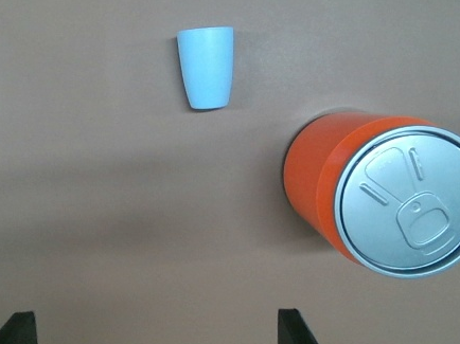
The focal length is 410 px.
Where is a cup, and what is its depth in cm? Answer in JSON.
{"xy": [205, 48], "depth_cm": 53.8}
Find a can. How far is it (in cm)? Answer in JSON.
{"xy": [392, 188], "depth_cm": 42.5}
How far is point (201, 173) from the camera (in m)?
0.634
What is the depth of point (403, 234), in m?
0.433
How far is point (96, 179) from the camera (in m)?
0.637
